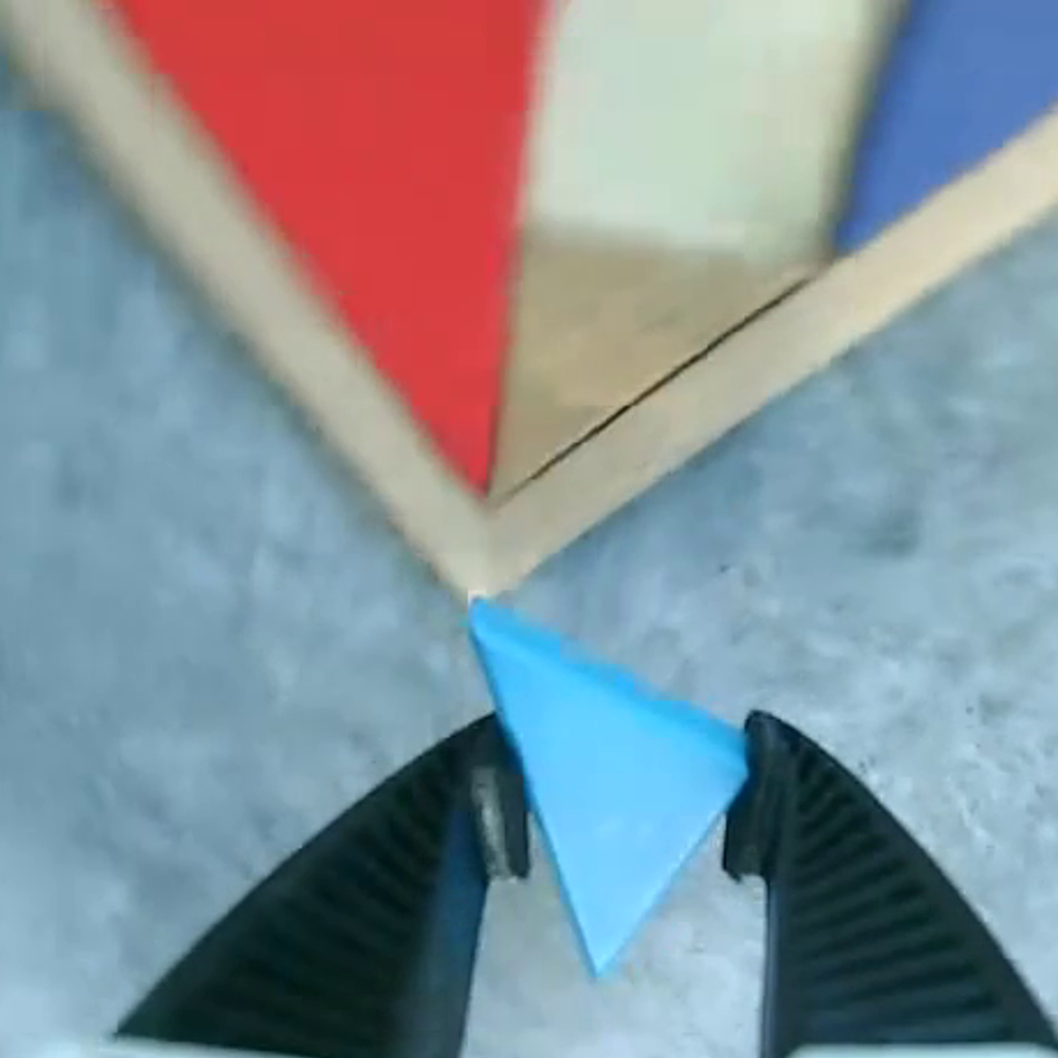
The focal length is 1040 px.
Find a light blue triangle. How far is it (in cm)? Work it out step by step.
Location: (635, 773)
Endpoints: (528, 791), (721, 721)
Apparent span = sqrt((721 - 528)^2 + (791 - 721)^2) = 205 px
True span: about 2.3 cm
Depth = focal length * true span / apparent span = 1040 * 2.3 / 205 = 11.7 cm
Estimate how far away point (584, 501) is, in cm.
13.4
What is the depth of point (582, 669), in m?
0.118
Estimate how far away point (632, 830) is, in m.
0.116
